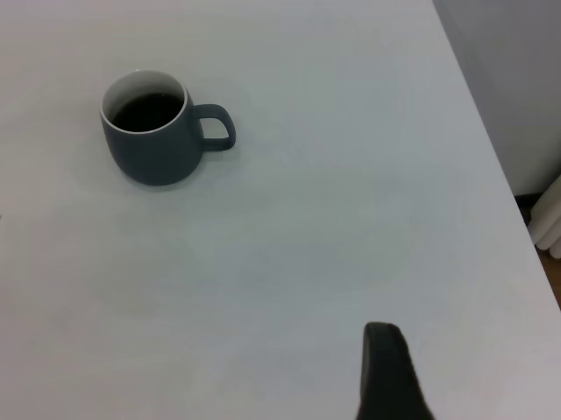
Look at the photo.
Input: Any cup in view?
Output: yes
